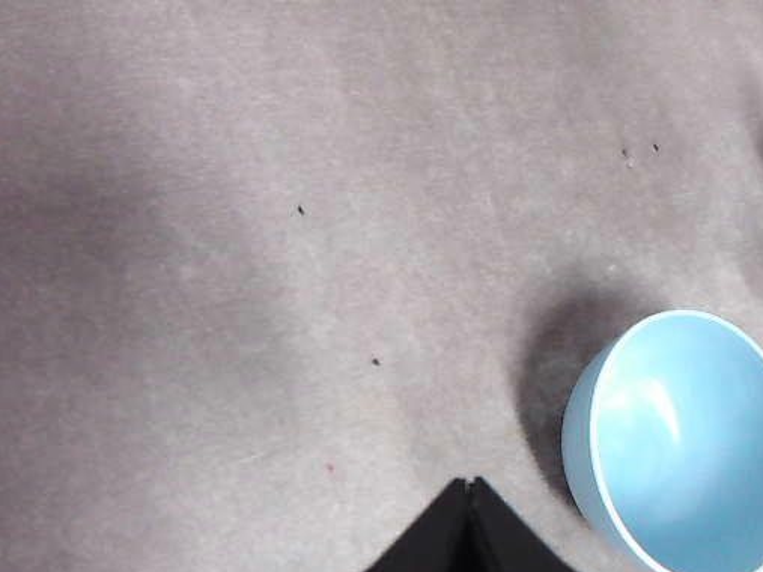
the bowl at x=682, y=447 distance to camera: 35.2 centimetres
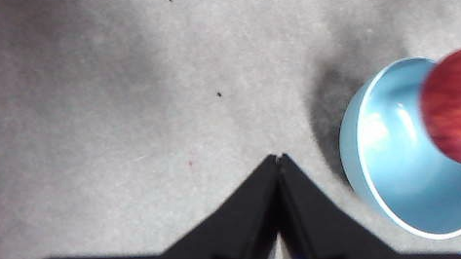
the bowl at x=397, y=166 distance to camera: 34.4 centimetres
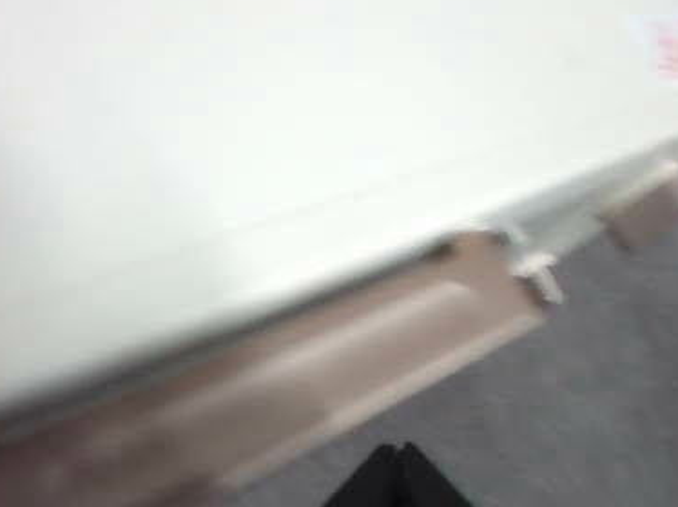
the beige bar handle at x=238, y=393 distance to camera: 15.3 centimetres
